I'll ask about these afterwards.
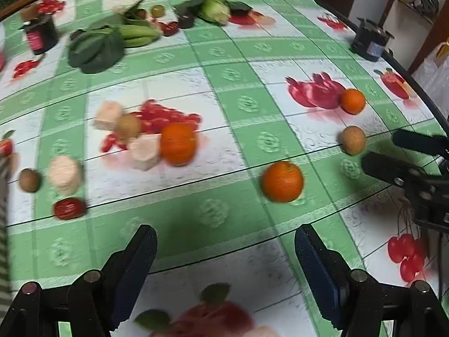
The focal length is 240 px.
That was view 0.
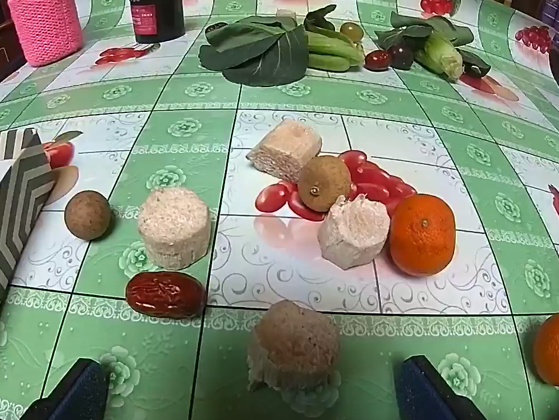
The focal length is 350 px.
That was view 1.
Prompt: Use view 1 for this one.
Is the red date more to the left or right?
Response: left

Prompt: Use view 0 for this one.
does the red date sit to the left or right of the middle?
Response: left

